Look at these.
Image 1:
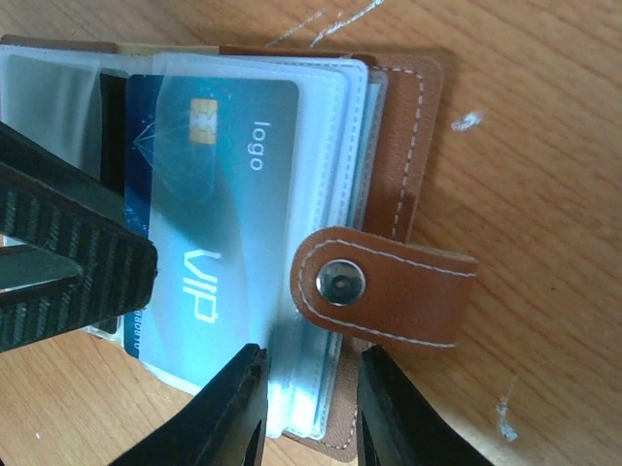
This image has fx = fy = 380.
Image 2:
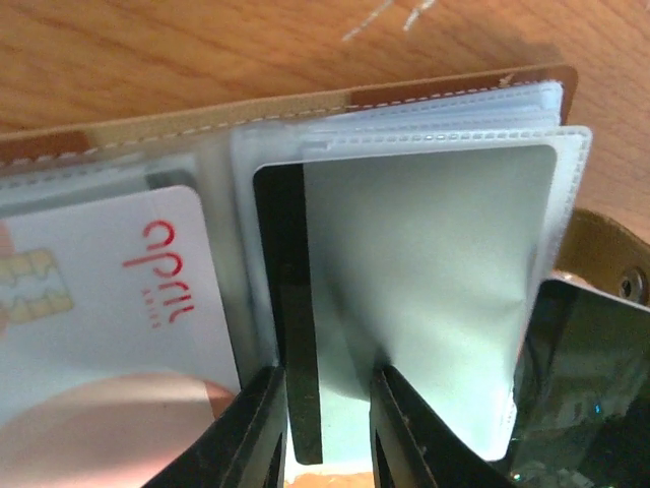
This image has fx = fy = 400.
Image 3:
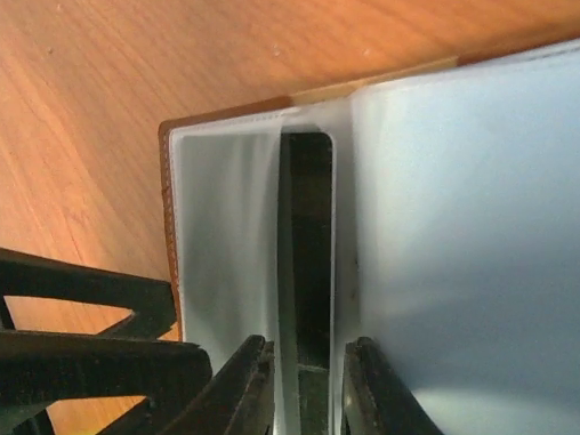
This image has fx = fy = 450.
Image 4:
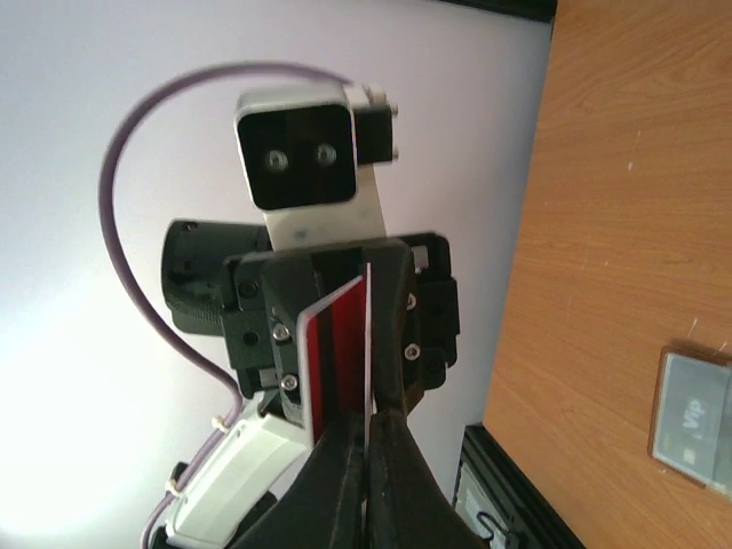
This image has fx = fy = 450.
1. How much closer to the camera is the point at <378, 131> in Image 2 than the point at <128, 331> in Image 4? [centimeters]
64.5 cm.
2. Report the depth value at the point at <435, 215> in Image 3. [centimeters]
7.8 cm.
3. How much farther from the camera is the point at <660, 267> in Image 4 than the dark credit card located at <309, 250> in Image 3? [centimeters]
32.2 cm.
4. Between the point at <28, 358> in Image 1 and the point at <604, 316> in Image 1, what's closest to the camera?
The point at <604, 316> in Image 1.
